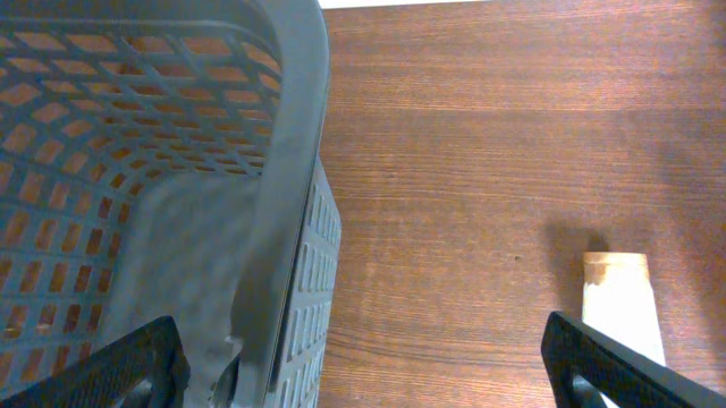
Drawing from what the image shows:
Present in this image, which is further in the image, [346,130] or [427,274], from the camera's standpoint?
[346,130]

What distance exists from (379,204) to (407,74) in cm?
16.4

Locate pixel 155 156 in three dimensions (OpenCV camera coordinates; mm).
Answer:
(-222, -51, 389)

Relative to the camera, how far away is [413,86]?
0.436 metres

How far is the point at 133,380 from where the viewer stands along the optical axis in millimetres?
77

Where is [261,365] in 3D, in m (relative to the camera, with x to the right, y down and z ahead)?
(-0.031, 0.048, 0.109)

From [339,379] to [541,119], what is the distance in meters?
0.349

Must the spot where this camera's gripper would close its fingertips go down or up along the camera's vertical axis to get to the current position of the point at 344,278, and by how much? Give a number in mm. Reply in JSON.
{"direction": "down", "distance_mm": 44}

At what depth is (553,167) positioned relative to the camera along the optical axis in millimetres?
389

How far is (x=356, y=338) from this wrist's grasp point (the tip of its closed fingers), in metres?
0.298

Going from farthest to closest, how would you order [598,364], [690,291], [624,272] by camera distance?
[690,291]
[624,272]
[598,364]

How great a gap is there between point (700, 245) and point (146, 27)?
479mm

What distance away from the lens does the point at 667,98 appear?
0.389 metres

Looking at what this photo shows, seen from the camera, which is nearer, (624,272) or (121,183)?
(624,272)

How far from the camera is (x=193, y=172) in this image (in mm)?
424

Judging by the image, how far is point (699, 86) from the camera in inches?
15.25

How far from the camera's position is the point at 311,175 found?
123 mm

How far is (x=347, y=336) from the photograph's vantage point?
1.236 ft

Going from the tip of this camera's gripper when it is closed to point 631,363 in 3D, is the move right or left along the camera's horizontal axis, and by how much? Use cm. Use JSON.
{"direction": "right", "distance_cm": 5.2}

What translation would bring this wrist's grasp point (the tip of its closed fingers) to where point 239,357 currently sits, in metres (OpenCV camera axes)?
(-0.036, 0.012, 0.013)

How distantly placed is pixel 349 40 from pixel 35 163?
0.347m

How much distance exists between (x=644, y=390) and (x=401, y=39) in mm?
457

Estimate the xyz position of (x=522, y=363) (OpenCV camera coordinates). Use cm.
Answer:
(14.9, 15.0, 34.7)

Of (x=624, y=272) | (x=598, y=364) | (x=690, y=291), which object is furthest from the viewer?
(x=690, y=291)

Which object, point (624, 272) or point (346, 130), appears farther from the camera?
point (346, 130)

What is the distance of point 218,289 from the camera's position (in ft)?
1.284

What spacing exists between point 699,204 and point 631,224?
67mm
